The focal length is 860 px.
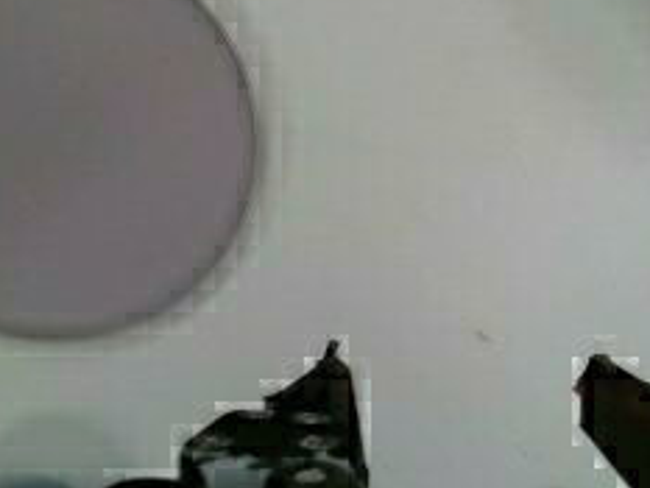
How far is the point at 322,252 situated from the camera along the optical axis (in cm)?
52.4

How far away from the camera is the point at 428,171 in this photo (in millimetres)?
527

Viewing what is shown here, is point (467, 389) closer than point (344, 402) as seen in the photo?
No

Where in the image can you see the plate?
(48, 126)

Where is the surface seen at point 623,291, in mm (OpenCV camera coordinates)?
(180, 28, 524)

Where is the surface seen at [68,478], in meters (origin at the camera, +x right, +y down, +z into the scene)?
(-0.154, 0.141, 0.517)

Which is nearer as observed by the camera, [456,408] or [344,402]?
[344,402]

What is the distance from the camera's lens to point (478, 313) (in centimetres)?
52.3

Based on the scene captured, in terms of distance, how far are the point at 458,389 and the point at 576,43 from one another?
0.729ft

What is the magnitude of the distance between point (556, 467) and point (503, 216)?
0.503ft

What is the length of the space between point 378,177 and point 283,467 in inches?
16.62

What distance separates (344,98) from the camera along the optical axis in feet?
1.736

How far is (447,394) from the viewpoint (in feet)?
1.712

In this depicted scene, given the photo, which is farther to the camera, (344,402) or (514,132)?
(514,132)

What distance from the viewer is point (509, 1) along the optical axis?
529mm

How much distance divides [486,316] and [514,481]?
3.91 inches

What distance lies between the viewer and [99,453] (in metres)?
0.518

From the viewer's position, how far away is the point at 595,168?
526 mm
